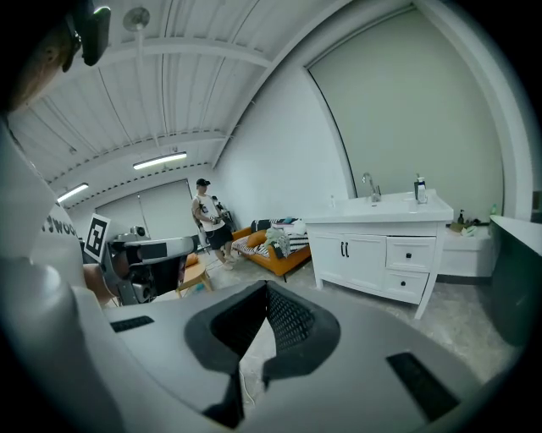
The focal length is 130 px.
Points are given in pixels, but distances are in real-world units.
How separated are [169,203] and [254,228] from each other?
9.817 feet

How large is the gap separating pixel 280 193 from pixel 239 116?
5.494ft

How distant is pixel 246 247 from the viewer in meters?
1.972

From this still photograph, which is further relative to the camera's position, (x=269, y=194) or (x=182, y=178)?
(x=182, y=178)

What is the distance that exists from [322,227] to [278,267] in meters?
0.725

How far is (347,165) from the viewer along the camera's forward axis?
121.2 cm

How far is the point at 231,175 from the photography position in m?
3.247

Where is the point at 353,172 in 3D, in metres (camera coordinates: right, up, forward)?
(0.915, 0.485, 1.202)

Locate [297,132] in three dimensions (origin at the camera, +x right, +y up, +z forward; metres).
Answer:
(0.346, 1.040, 1.372)

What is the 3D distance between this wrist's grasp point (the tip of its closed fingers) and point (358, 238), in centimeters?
90.3

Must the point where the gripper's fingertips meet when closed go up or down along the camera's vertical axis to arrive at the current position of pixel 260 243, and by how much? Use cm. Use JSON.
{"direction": "down", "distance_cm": 34.3}

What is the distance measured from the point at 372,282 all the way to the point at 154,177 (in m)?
5.294

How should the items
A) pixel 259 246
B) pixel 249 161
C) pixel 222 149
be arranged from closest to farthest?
pixel 259 246 < pixel 249 161 < pixel 222 149

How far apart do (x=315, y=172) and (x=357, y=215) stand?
33.33 inches

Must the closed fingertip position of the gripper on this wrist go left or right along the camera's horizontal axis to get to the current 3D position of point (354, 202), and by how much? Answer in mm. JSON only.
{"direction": "right", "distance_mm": 820}

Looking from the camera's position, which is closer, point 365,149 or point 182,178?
point 365,149

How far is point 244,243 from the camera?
212.2 cm

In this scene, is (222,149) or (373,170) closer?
(373,170)

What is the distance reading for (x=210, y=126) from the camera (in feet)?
7.335

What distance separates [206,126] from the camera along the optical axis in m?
2.180

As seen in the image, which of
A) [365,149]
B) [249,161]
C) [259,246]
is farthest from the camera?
[249,161]

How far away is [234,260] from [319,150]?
2.349 meters

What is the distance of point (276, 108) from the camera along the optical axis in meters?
1.466

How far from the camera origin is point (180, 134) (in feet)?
6.683

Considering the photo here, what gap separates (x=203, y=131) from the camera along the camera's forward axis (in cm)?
230.0

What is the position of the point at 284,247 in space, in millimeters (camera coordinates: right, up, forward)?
(164, -332, 1388)

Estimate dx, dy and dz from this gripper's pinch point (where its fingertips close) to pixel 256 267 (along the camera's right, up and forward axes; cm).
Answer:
(-21.1, -78.3, 192.9)
